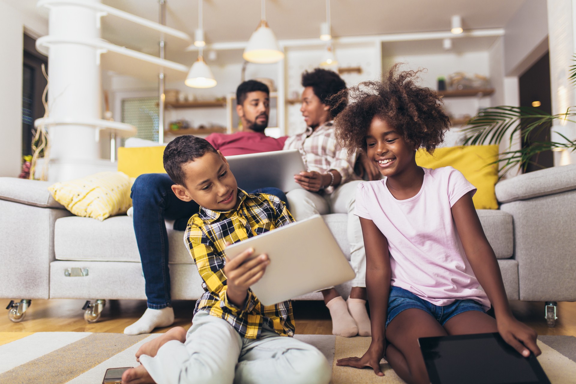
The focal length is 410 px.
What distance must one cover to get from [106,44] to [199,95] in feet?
7.60

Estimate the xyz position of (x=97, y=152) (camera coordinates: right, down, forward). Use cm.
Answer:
(-153, -32, 333)

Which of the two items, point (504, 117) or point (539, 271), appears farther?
point (504, 117)

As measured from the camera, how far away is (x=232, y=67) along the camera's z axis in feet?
18.5

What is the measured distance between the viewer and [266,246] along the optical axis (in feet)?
2.62

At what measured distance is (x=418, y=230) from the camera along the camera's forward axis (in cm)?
106

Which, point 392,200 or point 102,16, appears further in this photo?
point 102,16

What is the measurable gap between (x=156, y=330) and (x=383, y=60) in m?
4.79

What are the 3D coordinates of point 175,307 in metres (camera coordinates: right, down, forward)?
(-0.53, 0.54, 1.94)

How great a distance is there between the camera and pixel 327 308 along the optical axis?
6.12 ft

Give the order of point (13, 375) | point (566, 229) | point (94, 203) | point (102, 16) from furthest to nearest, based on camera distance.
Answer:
1. point (102, 16)
2. point (94, 203)
3. point (566, 229)
4. point (13, 375)

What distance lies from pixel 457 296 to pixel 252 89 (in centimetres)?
165

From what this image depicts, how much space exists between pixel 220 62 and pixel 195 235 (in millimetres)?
4961

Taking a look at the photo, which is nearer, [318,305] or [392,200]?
[392,200]

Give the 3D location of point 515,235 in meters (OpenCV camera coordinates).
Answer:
(0.86, 0.16, 1.56)

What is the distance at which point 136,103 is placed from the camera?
18.9 ft

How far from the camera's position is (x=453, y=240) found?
1050mm

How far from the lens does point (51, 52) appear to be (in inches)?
126

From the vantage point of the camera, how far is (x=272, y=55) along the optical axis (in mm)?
3240

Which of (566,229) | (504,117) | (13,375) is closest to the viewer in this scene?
(13,375)

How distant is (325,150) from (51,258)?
1.29 metres

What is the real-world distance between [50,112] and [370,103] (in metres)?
2.92

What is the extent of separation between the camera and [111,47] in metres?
3.26
